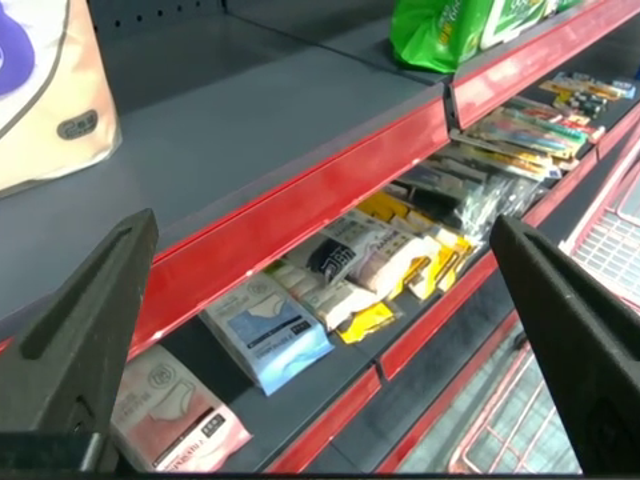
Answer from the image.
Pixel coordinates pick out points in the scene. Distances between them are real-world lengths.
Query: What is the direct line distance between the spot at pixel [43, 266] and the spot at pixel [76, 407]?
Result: 0.167 meters
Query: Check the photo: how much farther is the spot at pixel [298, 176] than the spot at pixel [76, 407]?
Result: 0.201 meters
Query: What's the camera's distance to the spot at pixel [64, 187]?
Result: 0.254 meters
